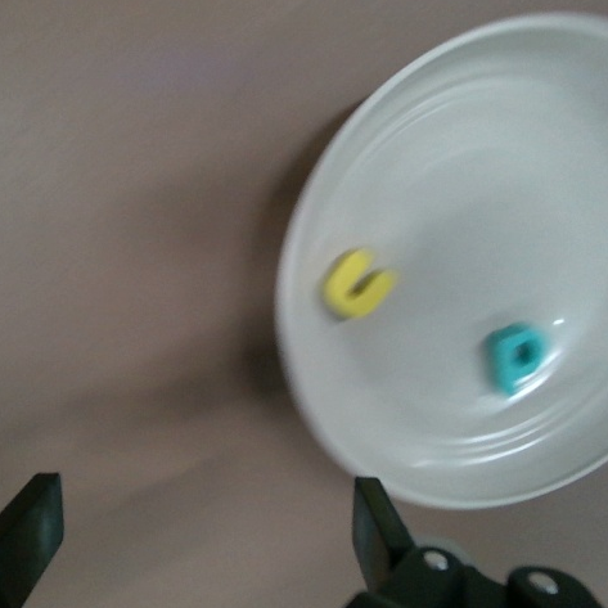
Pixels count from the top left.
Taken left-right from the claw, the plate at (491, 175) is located 11.3 cm right.
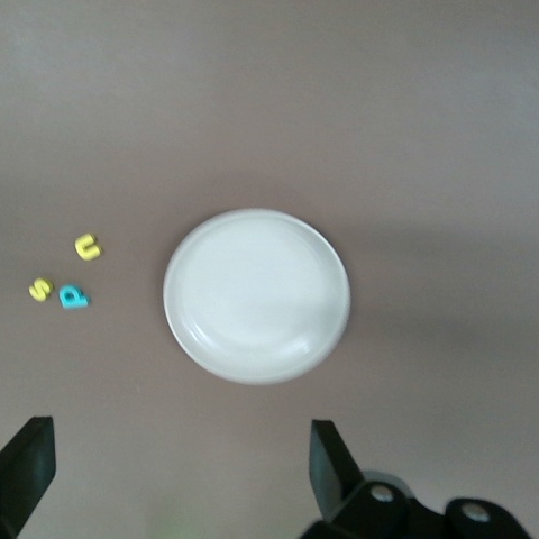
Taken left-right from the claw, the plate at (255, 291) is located 5.9 cm right.
